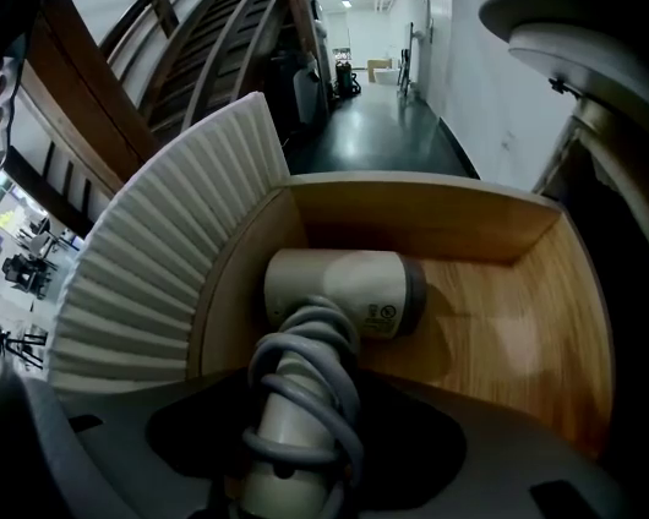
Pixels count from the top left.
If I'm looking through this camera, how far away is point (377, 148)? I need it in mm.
1424 millimetres

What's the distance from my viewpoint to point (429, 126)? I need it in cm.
164.5 centimetres

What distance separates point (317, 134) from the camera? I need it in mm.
1687 millimetres

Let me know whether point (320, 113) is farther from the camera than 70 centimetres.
Yes

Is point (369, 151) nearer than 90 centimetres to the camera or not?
No

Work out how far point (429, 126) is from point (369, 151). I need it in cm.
94.9 centimetres

